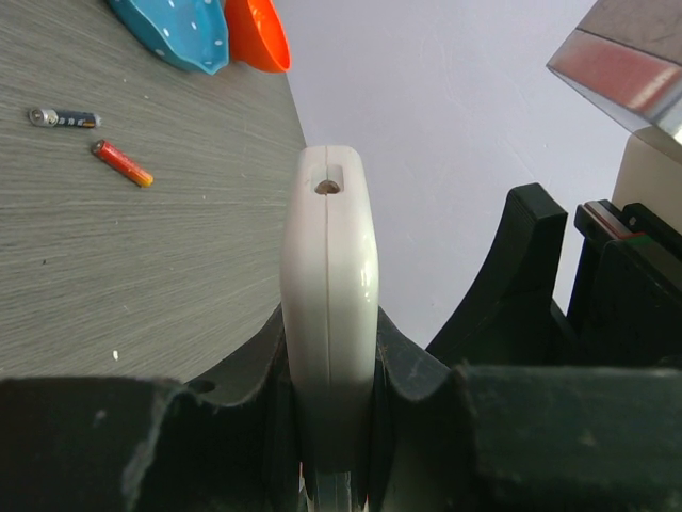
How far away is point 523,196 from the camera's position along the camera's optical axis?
0.14 m

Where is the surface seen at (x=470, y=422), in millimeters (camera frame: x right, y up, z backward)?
(10, -12, -31)

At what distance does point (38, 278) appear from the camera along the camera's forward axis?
20.6 centimetres

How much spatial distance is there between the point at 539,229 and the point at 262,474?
4.23 inches

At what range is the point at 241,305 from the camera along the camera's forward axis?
385mm

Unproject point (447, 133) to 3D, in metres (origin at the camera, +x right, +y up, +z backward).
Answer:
(0.177, 0.210, -0.704)

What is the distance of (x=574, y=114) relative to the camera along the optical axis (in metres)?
0.66

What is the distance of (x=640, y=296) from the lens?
10.1 centimetres

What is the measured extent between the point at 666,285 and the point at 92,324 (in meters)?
0.25

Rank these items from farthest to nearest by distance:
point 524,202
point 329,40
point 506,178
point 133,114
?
point 329,40, point 506,178, point 133,114, point 524,202

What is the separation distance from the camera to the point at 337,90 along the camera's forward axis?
2.422ft

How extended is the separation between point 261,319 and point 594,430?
0.40 m

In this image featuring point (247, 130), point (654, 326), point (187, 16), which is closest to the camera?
point (654, 326)

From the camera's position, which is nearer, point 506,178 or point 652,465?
point 652,465

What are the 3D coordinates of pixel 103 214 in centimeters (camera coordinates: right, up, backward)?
(-14.7, 2.7, -25.6)

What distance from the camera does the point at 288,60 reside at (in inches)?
21.62

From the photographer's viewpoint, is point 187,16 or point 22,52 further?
point 187,16

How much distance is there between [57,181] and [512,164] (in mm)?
643

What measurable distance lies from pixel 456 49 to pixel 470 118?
117 mm

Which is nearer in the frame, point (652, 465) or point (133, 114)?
point (652, 465)

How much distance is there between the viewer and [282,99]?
66.3cm

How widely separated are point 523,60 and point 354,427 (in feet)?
2.44

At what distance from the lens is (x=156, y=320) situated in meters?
0.28
